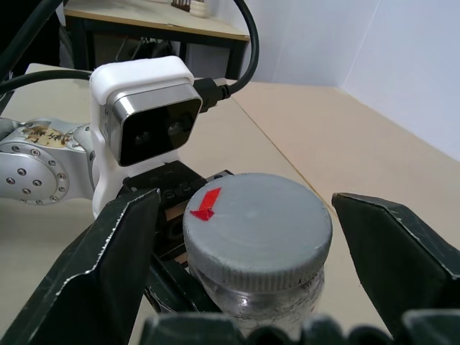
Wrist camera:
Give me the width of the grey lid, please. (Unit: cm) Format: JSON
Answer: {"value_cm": 4.4}
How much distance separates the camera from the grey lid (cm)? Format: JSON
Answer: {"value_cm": 7.9}
